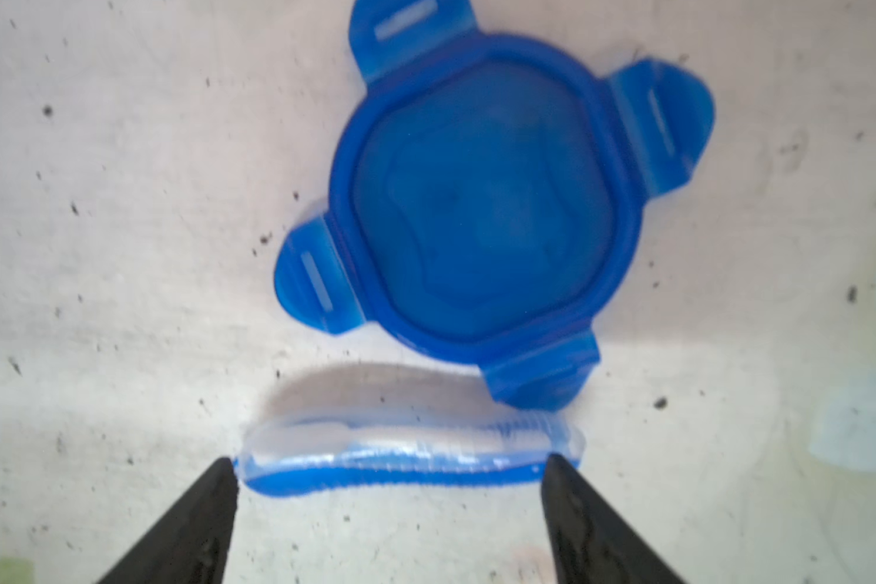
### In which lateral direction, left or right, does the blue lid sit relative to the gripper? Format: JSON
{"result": "right"}

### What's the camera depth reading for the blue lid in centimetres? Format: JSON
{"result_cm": 11.5}

